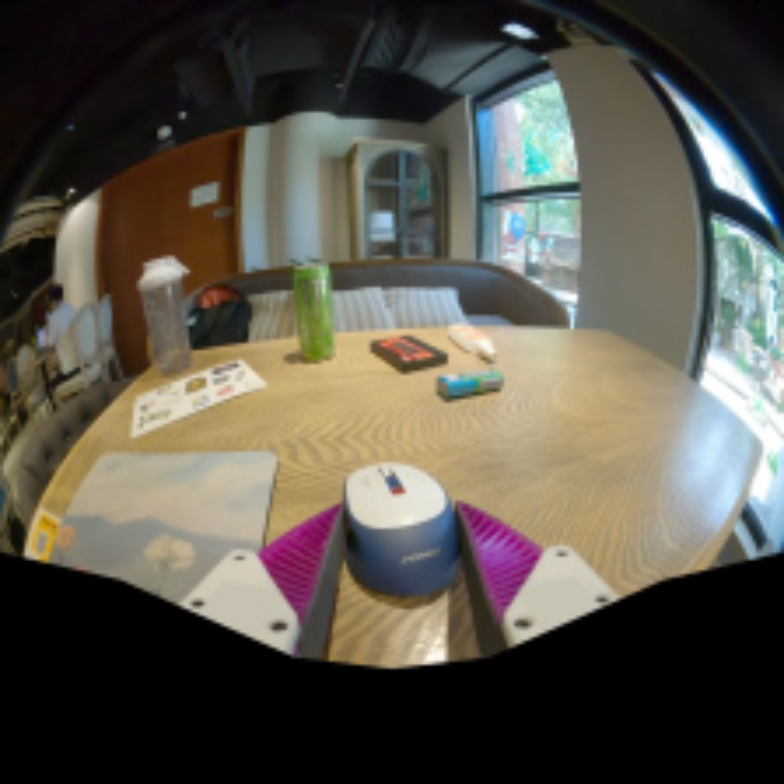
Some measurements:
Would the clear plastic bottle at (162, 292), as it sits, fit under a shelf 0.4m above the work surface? yes
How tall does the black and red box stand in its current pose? 0.016m
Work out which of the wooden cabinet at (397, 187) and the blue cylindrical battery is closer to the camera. the blue cylindrical battery
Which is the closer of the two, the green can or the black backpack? the green can
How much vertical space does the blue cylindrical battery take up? 0.022m
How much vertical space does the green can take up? 0.142m
